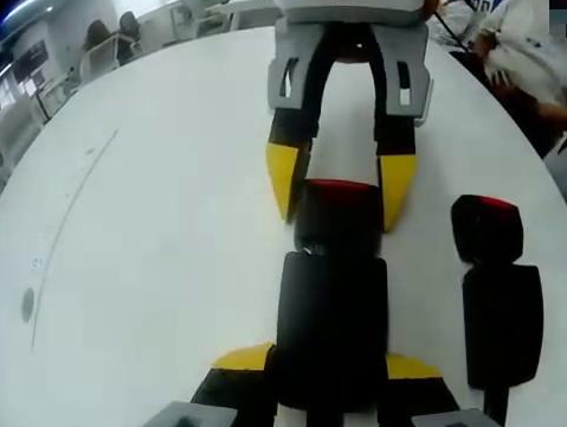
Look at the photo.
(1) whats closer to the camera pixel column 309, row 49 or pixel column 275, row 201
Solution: pixel column 309, row 49
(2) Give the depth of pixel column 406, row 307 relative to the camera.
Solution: about 12.2 cm
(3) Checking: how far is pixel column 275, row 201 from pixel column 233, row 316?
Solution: about 8.1 cm
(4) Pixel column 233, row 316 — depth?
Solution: about 13.1 cm
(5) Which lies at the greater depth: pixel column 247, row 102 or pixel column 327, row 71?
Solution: pixel column 247, row 102
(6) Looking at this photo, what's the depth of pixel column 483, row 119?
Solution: about 23.2 cm
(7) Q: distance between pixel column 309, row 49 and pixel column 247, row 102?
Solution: about 13.8 cm
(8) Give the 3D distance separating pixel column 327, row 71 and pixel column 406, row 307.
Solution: about 16.1 cm
